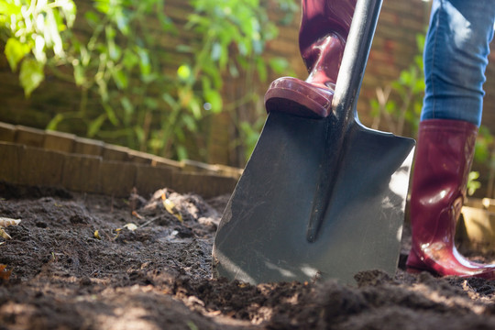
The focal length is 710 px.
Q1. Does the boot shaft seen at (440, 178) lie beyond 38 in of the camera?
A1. Yes.

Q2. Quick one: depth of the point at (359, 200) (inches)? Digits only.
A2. 44

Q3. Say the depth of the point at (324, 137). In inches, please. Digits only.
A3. 46

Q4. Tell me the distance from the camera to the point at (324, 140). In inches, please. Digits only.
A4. 46

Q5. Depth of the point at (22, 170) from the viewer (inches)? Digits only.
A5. 57

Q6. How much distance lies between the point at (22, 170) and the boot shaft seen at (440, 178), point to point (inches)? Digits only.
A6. 32

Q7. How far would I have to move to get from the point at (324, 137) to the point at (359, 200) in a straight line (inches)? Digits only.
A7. 5

